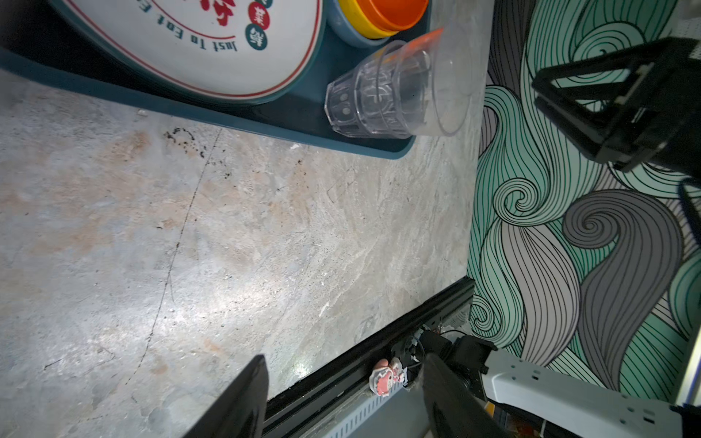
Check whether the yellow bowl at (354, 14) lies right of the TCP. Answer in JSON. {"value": true}
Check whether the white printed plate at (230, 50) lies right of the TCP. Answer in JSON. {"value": false}
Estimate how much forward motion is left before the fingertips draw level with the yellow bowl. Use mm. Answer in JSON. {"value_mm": 233}
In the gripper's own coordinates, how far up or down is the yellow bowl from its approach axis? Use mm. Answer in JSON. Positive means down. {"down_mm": -151}
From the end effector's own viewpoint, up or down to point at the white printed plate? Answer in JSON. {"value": "up"}
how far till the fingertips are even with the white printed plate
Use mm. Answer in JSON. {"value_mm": 172}
